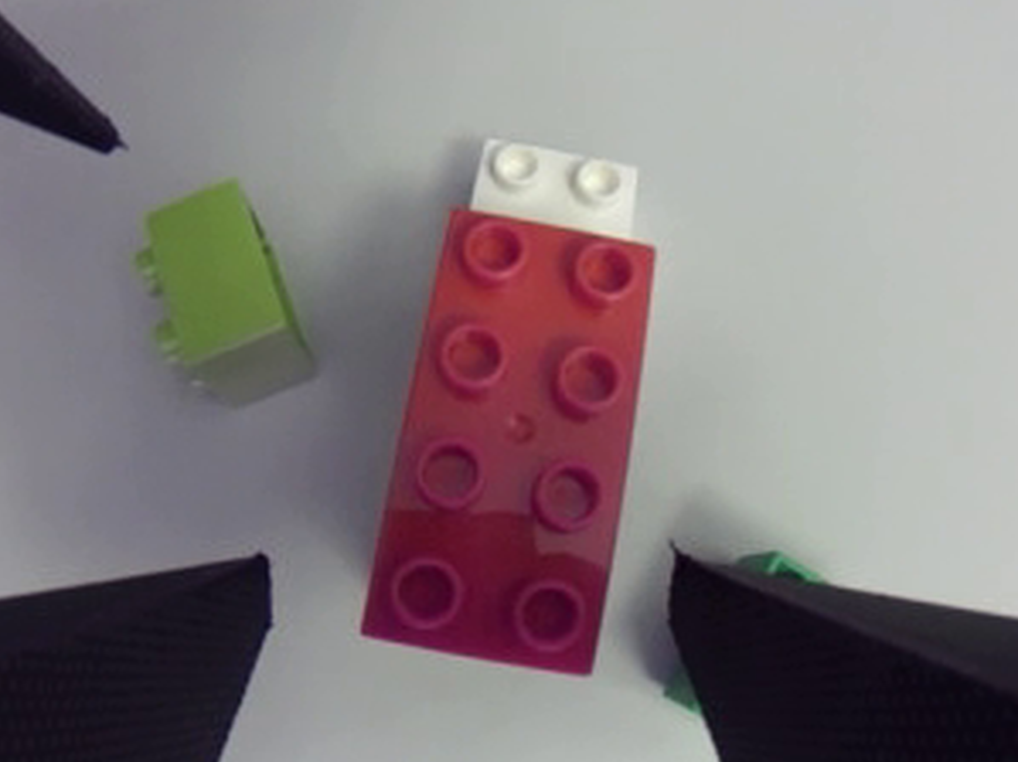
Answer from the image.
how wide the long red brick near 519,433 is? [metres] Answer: The span of the long red brick near 519,433 from edge to edge is 0.033 m.
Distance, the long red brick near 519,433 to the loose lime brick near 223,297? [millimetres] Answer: The straight-line distance between the long red brick near 519,433 and the loose lime brick near 223,297 is 56 mm.
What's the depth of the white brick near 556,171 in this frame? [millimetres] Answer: The depth of the white brick near 556,171 is 148 mm.
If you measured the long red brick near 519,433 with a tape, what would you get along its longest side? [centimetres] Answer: Tip to tip, the long red brick near 519,433 measures about 6.4 cm.
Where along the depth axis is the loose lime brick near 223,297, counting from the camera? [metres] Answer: Seen from the camera, the loose lime brick near 223,297 lies at a depth of 0.126 m.
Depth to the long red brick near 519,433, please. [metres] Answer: The camera sees the long red brick near 519,433 at a depth of 0.112 m.
